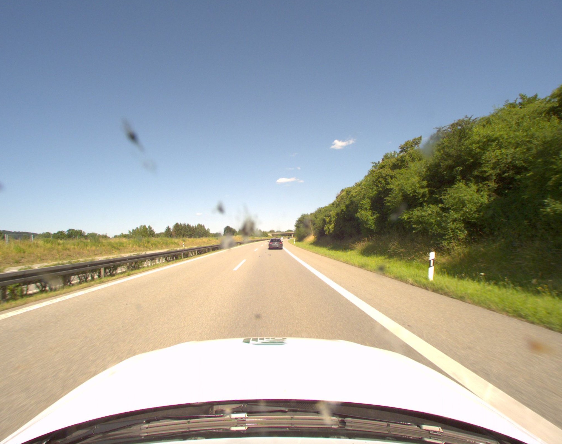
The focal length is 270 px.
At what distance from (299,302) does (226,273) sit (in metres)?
5.51

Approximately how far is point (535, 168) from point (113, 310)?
45.4 feet

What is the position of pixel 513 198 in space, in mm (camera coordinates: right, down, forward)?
(9701, -922, 12227)

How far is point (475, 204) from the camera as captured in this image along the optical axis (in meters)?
12.8

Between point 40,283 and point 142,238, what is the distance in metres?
49.0

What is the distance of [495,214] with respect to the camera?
1209cm

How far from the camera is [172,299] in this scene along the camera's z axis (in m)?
6.40

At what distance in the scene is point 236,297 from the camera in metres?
6.55

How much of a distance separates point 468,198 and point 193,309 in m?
12.6

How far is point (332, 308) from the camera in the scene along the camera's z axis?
5723 millimetres

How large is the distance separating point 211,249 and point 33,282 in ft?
74.9

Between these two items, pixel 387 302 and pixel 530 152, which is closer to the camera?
pixel 387 302

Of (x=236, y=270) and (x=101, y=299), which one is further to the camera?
(x=236, y=270)

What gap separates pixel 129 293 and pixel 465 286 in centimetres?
896

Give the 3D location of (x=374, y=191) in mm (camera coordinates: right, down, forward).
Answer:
(8023, -2554, 24391)

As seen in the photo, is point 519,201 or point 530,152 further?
point 530,152

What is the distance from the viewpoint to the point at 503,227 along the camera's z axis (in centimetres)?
1183

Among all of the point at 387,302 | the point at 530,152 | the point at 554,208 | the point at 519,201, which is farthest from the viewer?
the point at 530,152

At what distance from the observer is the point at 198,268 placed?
1297 centimetres

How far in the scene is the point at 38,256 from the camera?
24.7m

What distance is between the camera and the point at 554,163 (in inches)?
343

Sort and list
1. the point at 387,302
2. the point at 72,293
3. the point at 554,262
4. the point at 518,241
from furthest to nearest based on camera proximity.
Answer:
the point at 518,241 > the point at 554,262 > the point at 72,293 > the point at 387,302

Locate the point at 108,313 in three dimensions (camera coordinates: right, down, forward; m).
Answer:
(-3.50, 1.82, 5.08)
